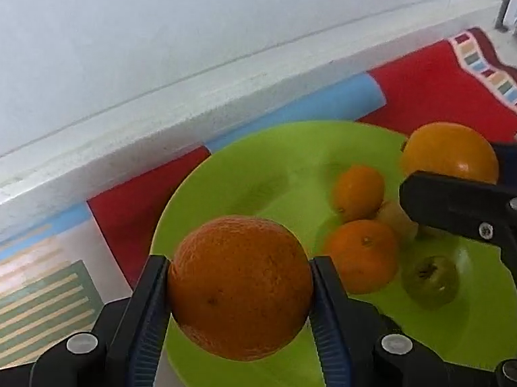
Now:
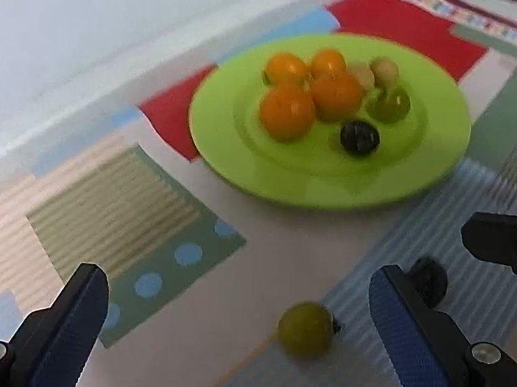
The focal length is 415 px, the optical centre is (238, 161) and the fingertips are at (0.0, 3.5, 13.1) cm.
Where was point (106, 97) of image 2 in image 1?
[51, 184]
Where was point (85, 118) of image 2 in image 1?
[19, 211]
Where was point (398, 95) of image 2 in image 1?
[443, 284]
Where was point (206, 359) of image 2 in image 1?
out of view
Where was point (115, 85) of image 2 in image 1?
[64, 169]
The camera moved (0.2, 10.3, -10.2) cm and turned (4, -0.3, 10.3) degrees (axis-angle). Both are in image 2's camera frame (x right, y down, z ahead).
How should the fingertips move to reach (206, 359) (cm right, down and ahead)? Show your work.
Same point in image 1: out of view, so can't triangulate
Estimated depth ≈ 19.5 cm
Right of the camera ≈ -1.6 cm
Down from the camera ≈ 10.1 cm
From the fingertips = (right, down, depth) − fingertips = (-1.6, 10.1, 19.5) − (0.0, 3.5, 13.1) = (-1.6, 6.6, 6.4) cm
Between the fingers? no
